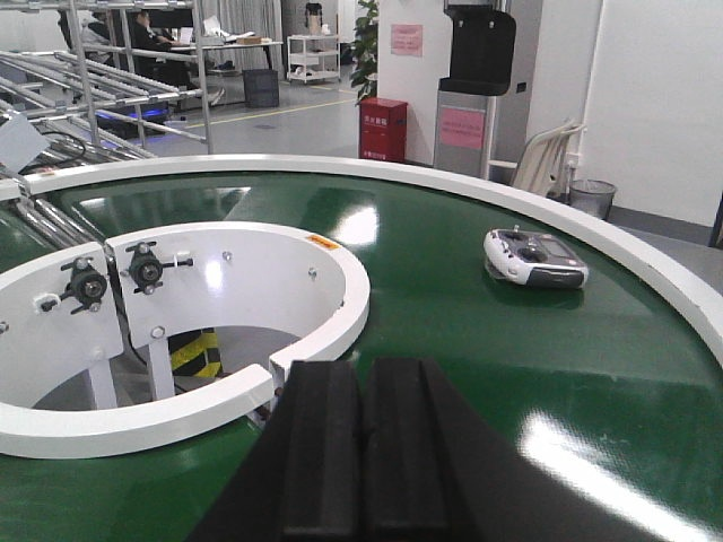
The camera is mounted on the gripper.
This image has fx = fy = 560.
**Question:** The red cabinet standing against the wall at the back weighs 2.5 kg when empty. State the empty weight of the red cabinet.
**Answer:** 2.5 kg

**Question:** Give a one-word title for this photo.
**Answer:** Workshop

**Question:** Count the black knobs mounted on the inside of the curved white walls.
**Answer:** There are two black knobs.

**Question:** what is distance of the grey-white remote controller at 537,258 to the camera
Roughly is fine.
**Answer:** 0.94 meters

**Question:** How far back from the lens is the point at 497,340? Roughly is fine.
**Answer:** 0.81 meters

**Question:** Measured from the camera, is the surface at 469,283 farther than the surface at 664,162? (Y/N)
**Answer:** N

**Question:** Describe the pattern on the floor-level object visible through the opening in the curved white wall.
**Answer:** It has black and yellow diagonal stripes.

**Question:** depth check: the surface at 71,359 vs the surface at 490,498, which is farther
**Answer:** the surface at 71,359

